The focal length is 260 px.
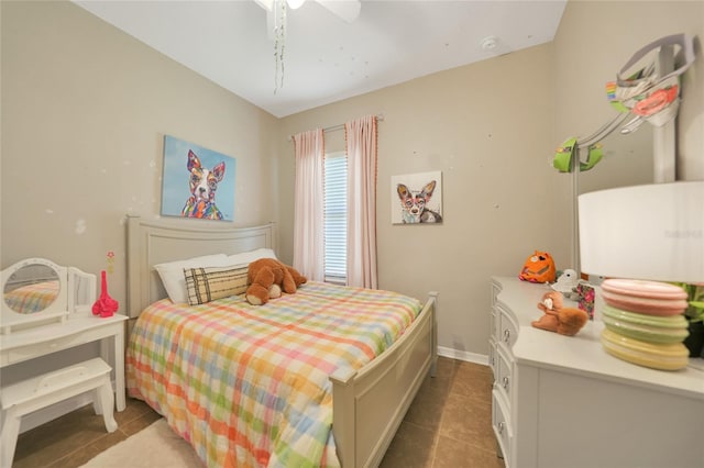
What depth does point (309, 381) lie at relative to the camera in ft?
3.42

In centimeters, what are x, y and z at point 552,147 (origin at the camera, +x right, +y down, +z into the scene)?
(168, -72, 214)

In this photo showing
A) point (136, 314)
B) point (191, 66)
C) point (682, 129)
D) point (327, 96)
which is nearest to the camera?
point (682, 129)

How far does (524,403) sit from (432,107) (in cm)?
258

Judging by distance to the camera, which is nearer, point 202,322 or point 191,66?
point 202,322

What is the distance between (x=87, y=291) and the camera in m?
1.74

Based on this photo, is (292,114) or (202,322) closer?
(202,322)

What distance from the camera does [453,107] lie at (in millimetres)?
2504

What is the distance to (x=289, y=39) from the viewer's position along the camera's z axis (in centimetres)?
210

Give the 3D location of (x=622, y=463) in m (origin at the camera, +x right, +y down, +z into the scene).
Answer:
(0.70, 0.60, 0.67)

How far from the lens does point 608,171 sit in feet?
4.16

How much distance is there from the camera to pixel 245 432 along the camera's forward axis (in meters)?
1.16

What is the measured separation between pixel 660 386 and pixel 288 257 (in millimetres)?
3306

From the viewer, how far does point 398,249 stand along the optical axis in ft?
9.09

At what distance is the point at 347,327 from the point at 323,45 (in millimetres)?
2270

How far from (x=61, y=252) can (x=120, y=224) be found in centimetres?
37

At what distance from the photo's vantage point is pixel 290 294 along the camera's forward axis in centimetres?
231

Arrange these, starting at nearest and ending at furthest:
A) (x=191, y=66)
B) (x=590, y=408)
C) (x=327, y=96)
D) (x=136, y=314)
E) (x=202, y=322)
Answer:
(x=590, y=408), (x=202, y=322), (x=136, y=314), (x=191, y=66), (x=327, y=96)

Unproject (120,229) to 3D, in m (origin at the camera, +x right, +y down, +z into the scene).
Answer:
(-1.81, -0.04, 2.01)

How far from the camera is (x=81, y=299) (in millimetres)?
1734

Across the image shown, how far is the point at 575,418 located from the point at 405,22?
2464 mm

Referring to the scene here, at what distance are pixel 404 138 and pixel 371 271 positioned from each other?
1472 millimetres
